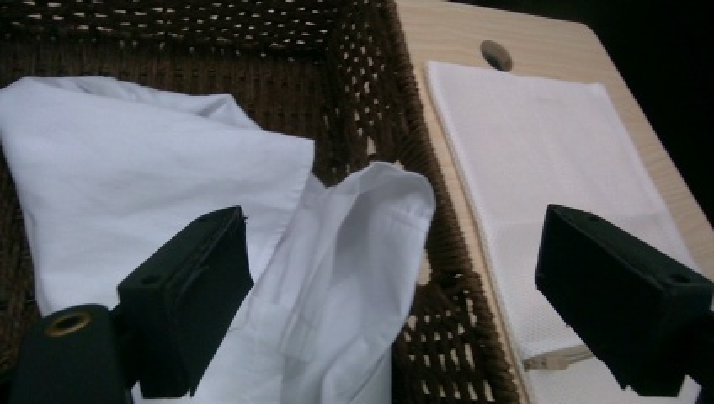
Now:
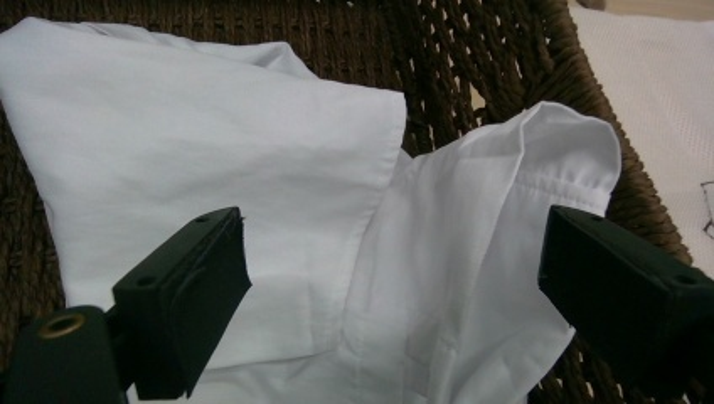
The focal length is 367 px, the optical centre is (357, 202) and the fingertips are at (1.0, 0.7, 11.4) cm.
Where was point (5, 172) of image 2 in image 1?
out of view
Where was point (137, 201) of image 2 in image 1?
[101, 215]
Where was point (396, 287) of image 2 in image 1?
[298, 285]
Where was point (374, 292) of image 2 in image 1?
[281, 288]
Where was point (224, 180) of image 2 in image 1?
[169, 202]
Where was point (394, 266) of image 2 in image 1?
[299, 270]
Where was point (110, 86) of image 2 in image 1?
[85, 131]
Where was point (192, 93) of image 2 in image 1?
[148, 137]
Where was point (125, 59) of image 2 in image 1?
[98, 111]
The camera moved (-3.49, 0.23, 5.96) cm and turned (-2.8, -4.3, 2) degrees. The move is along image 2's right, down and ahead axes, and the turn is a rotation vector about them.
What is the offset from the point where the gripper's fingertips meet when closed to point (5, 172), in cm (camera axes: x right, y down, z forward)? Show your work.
Match in image 1: out of view, so can't triangulate
Estimated depth: about 16.8 cm
Right of the camera: about -16.3 cm
Down from the camera: about -1.4 cm
Offset = (right, down, depth) - fingertips = (-16.3, -1.4, 16.8) - (1.0, 0.7, 11.4) = (-17.3, -2.1, 5.4) cm
Between the fingers? no
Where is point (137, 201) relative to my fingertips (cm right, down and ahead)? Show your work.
Match in image 1: (101, 215)
Lens distortion: small
With the camera's turn undone = (101, 215) rotated by (2.8, 4.3, -2) degrees = (140, 205)
Shift in y = 205 - 201 = 4 px, too small to triangulate
Estimated depth: about 13.8 cm
Right of the camera = (x - centre x) * depth / focal length = (137 - 357) * 13.8 / 367 = -8.3 cm
Down from the camera = (y - centre y) * depth / focal length = (201 - 202) * 13.8 / 367 = 0.0 cm
Offset = (right, down, depth) - fingertips = (-8.3, 0.0, 13.8) - (1.0, 0.7, 11.4) = (-9.3, -0.7, 2.4) cm
Between the fingers? no
